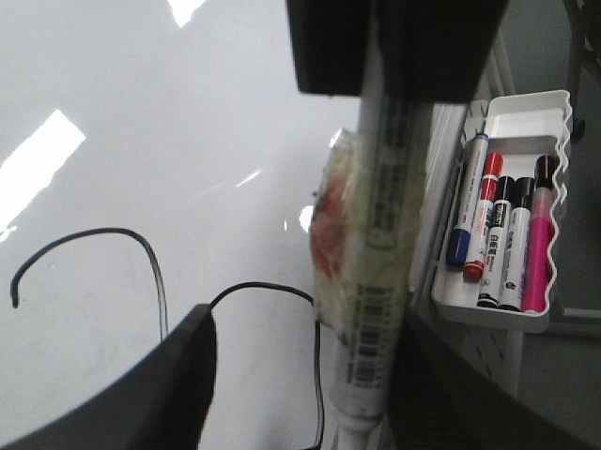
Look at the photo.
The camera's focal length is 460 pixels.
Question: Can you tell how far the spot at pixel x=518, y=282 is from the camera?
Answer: The range from the camera to the spot at pixel x=518, y=282 is 14.2 inches.

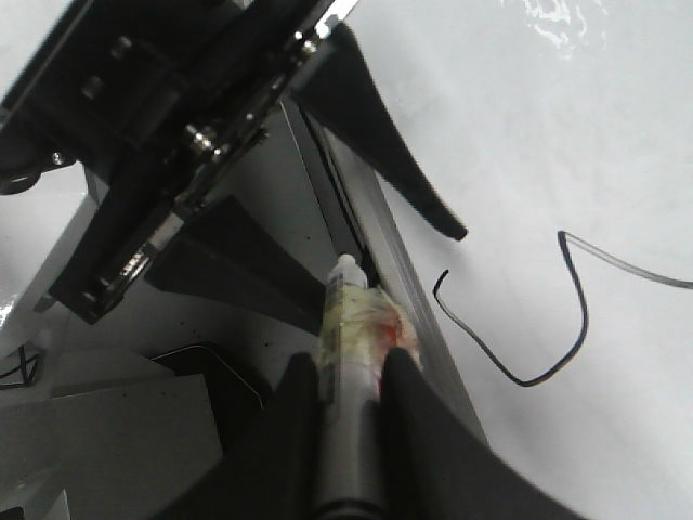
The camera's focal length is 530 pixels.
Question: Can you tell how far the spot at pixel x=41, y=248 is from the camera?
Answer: The range from the camera to the spot at pixel x=41, y=248 is 16.3 inches.

